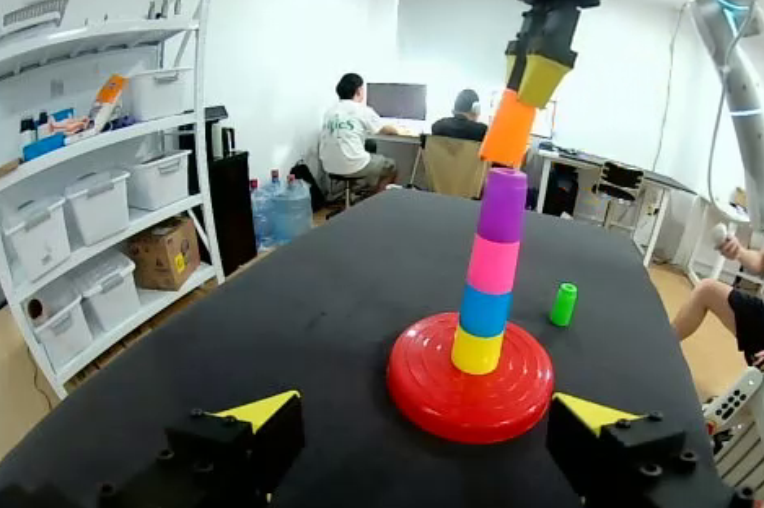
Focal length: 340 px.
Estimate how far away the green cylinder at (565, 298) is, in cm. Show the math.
Real size ≈ 6.3 cm
Edge pixels: (557, 327), (570, 281)
Size in pixels = sqrt((570 - 557)^2 + (327 - 281)^2) = 48 px
Depth = focal length * real size / size in pixels = 340 * 6.3 / 48 = 44.6 cm
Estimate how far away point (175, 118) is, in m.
1.038
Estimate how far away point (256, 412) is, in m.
0.084
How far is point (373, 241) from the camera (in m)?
0.635
